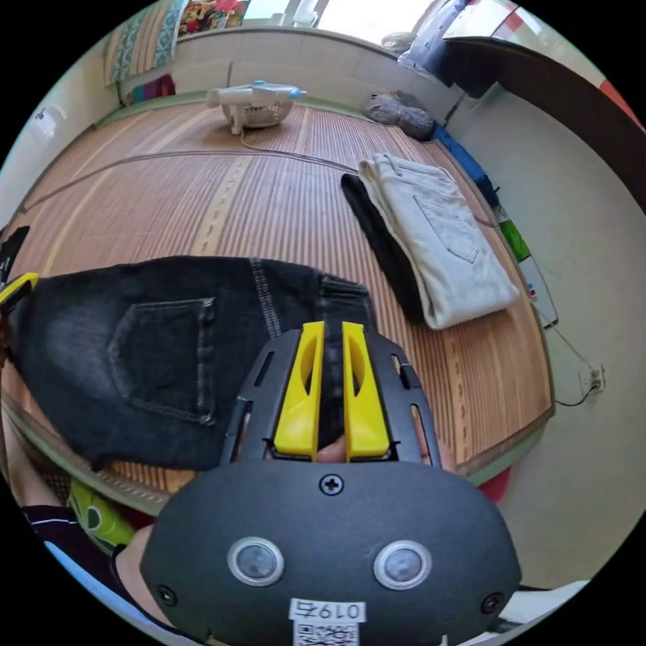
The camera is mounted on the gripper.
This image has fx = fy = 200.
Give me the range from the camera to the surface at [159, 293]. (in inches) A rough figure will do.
12 in
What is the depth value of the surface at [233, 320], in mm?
320 mm
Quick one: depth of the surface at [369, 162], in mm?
474 mm
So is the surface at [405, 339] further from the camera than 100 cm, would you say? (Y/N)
N
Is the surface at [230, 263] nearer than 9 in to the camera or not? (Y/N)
N
